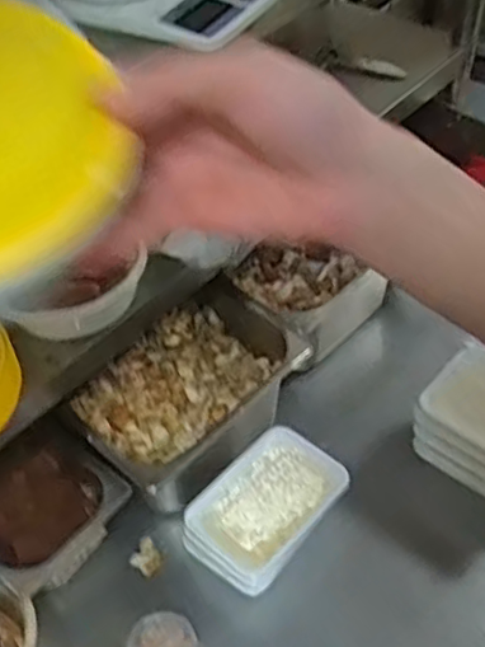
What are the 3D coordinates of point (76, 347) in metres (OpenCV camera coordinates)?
(-0.170, 0.025, 0.760)

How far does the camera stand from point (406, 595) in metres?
0.79

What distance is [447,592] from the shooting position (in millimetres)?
792

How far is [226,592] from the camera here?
2.674 ft

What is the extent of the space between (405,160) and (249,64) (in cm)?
7.7

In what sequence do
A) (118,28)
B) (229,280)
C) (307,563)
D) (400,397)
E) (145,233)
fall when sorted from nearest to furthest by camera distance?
1. (145,233)
2. (118,28)
3. (307,563)
4. (229,280)
5. (400,397)

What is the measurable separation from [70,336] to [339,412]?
440mm

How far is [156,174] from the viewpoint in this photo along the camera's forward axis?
347 millimetres

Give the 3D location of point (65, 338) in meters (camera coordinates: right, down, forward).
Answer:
(-0.181, 0.016, 0.759)

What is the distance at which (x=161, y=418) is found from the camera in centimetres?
88.5

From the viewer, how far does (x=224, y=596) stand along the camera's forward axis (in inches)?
32.09

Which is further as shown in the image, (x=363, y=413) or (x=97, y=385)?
(x=363, y=413)

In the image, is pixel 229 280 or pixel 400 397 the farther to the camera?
pixel 400 397

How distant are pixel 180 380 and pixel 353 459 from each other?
290 millimetres

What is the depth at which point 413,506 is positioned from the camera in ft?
3.38

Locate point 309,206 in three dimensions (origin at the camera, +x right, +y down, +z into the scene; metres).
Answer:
(0.029, -0.050, 0.320)

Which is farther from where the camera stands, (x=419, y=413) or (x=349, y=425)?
(x=349, y=425)

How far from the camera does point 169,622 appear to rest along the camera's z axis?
770mm

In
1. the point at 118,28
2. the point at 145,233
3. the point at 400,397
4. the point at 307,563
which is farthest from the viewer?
the point at 400,397

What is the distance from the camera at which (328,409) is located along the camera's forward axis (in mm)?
1052

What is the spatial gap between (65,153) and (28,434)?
65.8 centimetres

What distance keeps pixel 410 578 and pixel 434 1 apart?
1362 millimetres

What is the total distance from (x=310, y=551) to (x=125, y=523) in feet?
0.75
